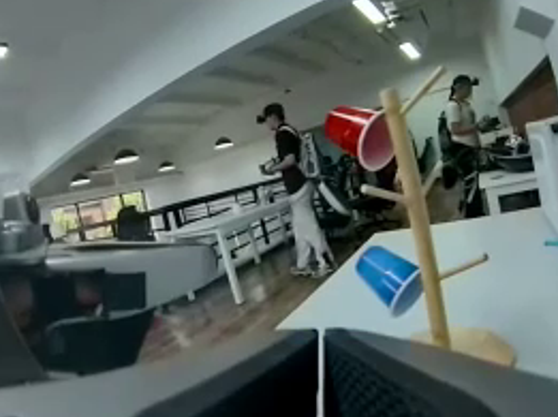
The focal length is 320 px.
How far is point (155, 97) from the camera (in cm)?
312.5
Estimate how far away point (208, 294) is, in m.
3.152
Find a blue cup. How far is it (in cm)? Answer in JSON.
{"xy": [385, 274], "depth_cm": 36.4}
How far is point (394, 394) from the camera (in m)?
0.072
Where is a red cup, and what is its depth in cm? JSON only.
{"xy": [358, 129], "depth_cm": 35.2}
